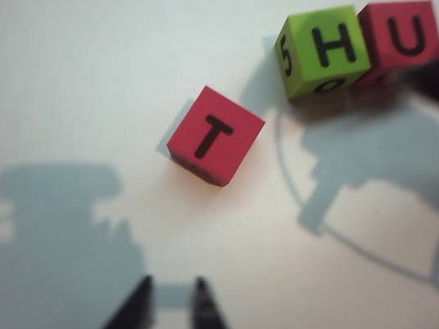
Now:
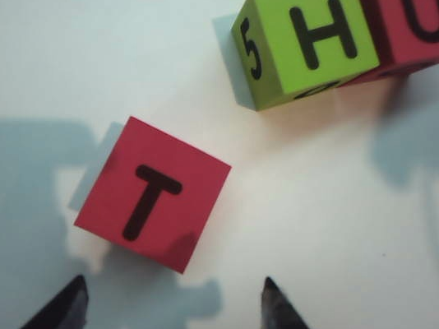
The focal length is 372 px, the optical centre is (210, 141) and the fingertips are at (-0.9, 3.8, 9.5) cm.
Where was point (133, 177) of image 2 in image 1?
[203, 121]
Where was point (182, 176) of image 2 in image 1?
[234, 124]
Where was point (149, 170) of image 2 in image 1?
[214, 118]
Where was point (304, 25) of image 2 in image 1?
[321, 39]
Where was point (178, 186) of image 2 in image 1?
[230, 130]
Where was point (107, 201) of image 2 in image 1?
[187, 133]
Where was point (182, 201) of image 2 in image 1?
[232, 139]
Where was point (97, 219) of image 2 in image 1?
[179, 144]
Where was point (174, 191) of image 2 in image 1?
[228, 132]
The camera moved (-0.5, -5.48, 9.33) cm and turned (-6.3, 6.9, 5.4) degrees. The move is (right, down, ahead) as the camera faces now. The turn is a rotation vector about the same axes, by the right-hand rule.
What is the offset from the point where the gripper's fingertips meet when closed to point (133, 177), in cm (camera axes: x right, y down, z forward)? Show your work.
In image 1: (203, 121)
Lens distortion: small
With the camera's turn undone = (203, 121) rotated by (6.3, -6.9, -5.4) degrees = (154, 82)
Disparity in y = 82 - 177 = -95 px
Pixels from centre = 82 - 141 = -59 px
Depth = (focal length · move down - pixels from centre · move ahead) / disparity = (372 · (-5.48) - (-59) · 9.33) / (-95) = (-2038.56 - (-550.47)) / (-95) = -1488.09 / (-95) = 15.7 cm
Right of the camera = (x - centre x) · depth / focal length = (133 - 210) · 15.7 / 372 = -3.2 cm
Down from the camera = (y - centre y) · depth / focal length = (177 - 141) · 15.7 / 372 = 1.5 cm
From the fingertips = (right, down, depth) - fingertips = (-3.2, 1.5, 15.7) - (-0.9, 3.8, 9.5) = (-2.3, -2.3, 6.2) cm
Would the fingertips close on that exact spot? no
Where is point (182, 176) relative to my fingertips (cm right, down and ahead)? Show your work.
In image 1: (234, 124)
Lens distortion: small
With the camera's turn undone = (234, 124) rotated by (6.3, -6.9, -5.4) degrees = (186, 83)
Disparity in y = 83 - 176 = -93 px
Pixels from centre = 83 - 141 = -58 px
Depth = (focal length · move down - pixels from centre · move ahead) / disparity = (372 · (-5.48) - (-58) · 9.33) / (-93) = (-2038.56 - (-541.14)) / (-93) = -1497.42 / (-93) = 16.1 cm
Right of the camera = (x - centre x) · depth / focal length = (182 - 210) · 16.1 / 372 = -1.2 cm
Down from the camera = (y - centre y) · depth / focal length = (176 - 141) · 16.1 / 372 = 1.5 cm
From the fingertips = (right, down, depth) - fingertips = (-1.2, 1.5, 16.1) - (-0.9, 3.8, 9.5) = (-0.3, -2.3, 6.6) cm
Would the fingertips close on that exact spot? no
